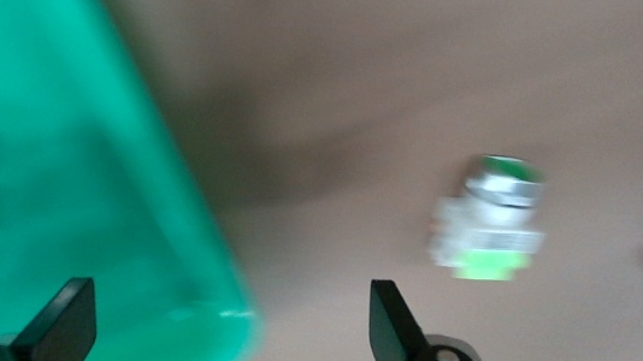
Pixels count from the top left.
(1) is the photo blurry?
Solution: yes, most of the scene looks blurred.
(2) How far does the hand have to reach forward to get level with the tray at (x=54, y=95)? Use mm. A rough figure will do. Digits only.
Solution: 43
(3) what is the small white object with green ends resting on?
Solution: it's resting on the plain greyish-brown surface.
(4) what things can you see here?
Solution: green bin or tray, small white and green object, black gripper fingers, plain tabletop or floor
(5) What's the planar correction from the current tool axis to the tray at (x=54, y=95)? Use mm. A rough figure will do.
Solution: left: 80, up: 66
